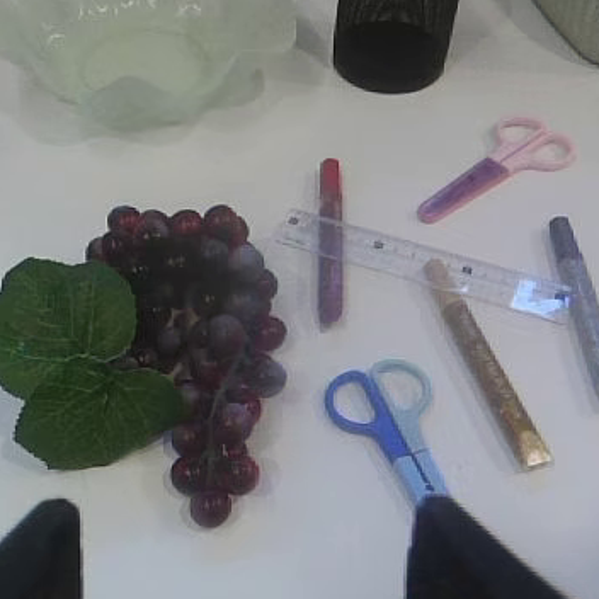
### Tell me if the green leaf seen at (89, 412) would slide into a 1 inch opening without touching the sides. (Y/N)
N

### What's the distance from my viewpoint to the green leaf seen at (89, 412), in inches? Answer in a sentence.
I'd estimate 14.6 inches.

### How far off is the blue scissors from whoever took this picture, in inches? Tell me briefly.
Around 15.8 inches.

